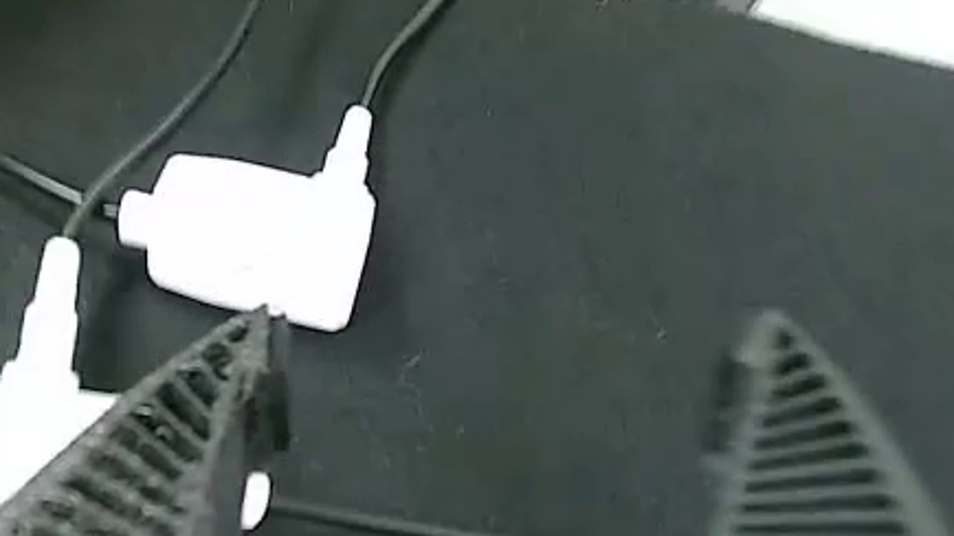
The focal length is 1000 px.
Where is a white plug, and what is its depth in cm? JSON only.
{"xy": [240, 233], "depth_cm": 21.5}
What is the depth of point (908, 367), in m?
0.250
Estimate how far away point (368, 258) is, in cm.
24.4
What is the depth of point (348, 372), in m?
0.227
